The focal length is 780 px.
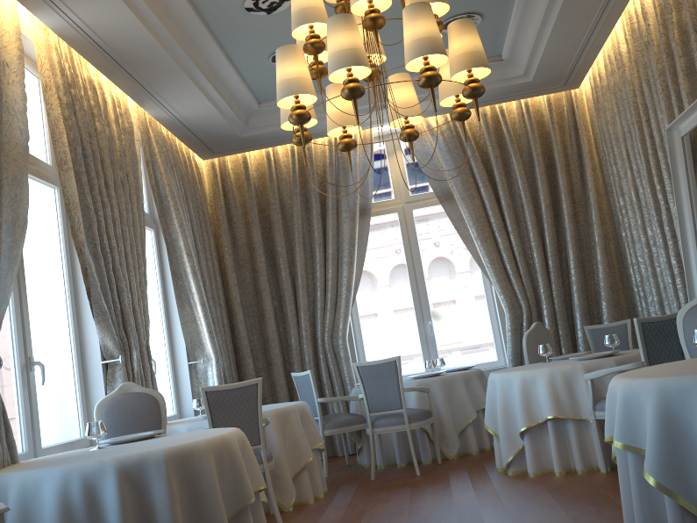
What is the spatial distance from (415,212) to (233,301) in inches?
302

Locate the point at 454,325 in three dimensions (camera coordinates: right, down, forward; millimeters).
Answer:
(2235, 1358, 16545)

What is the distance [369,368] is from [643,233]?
352cm

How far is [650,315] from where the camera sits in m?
8.82

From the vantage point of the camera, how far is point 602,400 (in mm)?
5939

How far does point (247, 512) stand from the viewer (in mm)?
4293

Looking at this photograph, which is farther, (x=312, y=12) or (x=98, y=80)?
(x=98, y=80)

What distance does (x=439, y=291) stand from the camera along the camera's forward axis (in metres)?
16.7

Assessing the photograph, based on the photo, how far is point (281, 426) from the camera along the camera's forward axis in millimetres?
6634

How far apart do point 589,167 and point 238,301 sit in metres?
4.74

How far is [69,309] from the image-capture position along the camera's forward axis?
255 inches

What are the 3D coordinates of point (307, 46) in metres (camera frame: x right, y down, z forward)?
(-0.26, -1.36, 4.91)

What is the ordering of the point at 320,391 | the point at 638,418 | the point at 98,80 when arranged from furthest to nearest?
the point at 320,391
the point at 98,80
the point at 638,418

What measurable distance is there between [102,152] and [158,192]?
1.72 metres

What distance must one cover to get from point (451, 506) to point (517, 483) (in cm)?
75

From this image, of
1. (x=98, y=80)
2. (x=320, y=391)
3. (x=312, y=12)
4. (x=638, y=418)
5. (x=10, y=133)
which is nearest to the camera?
(x=638, y=418)

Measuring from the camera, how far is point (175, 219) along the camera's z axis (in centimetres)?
853

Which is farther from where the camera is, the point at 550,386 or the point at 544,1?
the point at 544,1

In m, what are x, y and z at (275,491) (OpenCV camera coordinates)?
(-0.60, 1.90, 6.46)

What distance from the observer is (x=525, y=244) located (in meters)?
9.87

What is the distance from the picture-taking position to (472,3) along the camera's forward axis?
753 cm

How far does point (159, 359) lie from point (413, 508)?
4.17 meters

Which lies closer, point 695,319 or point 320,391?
point 695,319
